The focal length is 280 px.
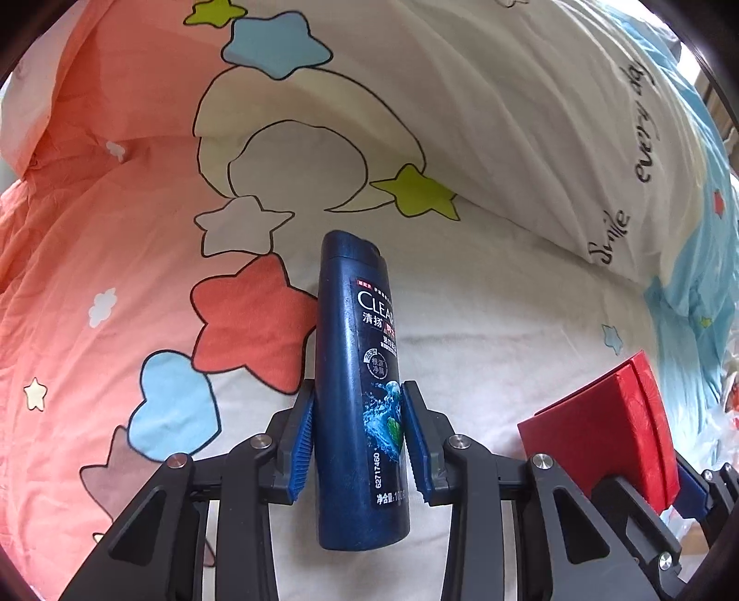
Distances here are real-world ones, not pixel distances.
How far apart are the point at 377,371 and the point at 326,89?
6.47 inches

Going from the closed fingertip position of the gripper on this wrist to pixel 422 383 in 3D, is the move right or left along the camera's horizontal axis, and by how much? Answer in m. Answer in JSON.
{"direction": "right", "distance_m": 0.033}

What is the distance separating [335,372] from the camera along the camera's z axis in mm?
102

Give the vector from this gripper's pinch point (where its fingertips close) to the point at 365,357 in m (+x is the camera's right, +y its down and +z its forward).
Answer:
(0.003, -0.020, -0.024)

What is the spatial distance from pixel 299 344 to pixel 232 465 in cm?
8.2

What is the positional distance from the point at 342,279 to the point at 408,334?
0.178 ft

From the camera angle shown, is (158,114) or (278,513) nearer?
(278,513)

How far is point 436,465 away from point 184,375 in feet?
0.419

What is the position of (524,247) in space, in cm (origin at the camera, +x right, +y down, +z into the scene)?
(13.1, -5.5, 19.4)

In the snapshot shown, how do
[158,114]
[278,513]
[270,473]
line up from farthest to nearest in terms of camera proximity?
[158,114] → [278,513] → [270,473]

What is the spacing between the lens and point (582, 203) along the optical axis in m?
0.145

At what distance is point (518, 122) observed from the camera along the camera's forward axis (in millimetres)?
118

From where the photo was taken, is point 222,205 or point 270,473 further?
point 222,205

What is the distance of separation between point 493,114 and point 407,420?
0.544 ft

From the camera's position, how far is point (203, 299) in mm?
146

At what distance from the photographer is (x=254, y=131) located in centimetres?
17.9

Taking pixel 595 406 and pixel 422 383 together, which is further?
pixel 422 383

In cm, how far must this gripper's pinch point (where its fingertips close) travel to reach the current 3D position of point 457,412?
5.6

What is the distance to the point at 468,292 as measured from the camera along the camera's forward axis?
17.0cm

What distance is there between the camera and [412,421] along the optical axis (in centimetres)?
9.3

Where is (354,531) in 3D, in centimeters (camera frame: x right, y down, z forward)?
(-0.2, 7.3, 7.7)

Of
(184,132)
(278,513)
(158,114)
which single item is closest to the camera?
(278,513)

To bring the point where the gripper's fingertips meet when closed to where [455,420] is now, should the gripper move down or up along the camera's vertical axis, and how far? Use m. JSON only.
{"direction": "down", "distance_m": 0.020}

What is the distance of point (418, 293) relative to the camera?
165mm

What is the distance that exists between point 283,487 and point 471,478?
1.95 inches

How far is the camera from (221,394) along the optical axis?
12.8 cm

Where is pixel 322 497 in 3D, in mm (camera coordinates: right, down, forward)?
(-13, 64, 87)
